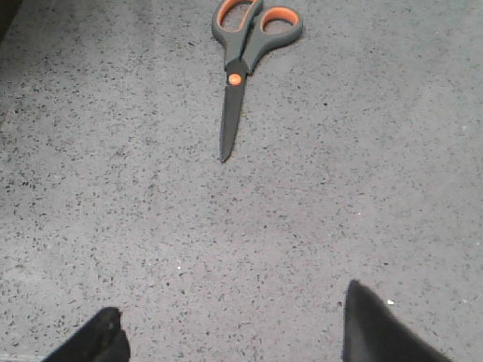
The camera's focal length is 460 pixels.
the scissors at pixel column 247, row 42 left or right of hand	right
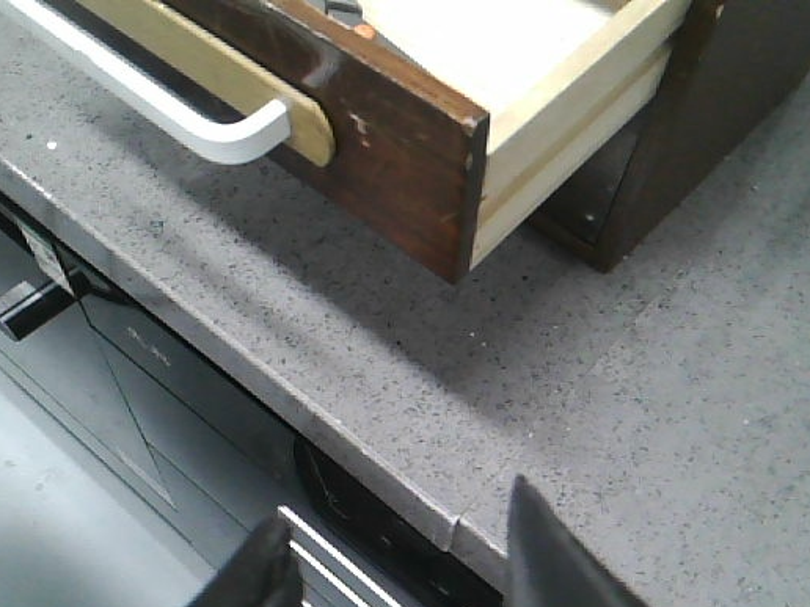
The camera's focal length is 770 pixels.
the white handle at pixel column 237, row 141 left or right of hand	left
